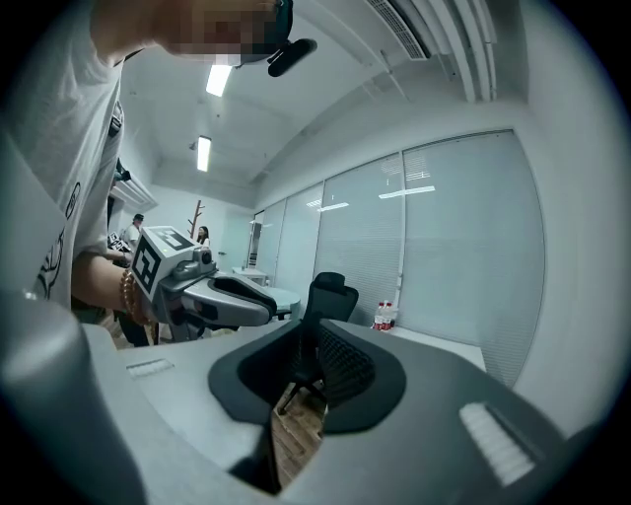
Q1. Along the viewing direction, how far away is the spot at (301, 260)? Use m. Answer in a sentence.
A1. From the lens, the spot at (301, 260) is about 2.351 m away.

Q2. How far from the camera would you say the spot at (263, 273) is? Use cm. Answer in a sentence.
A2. Looking through the camera, the spot at (263, 273) is about 337.3 cm away.

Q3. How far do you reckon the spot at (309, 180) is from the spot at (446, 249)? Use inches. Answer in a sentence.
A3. Measured in 3D, the distance from the spot at (309, 180) to the spot at (446, 249) is 88.0 in.

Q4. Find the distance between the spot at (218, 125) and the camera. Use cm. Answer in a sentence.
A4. The distance between the lens and the spot at (218, 125) is 206.9 cm.

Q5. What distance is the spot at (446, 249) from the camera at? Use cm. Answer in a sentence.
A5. The estimated depth of the spot at (446, 249) from the camera is 94.2 cm.

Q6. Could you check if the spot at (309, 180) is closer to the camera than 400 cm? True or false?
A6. True

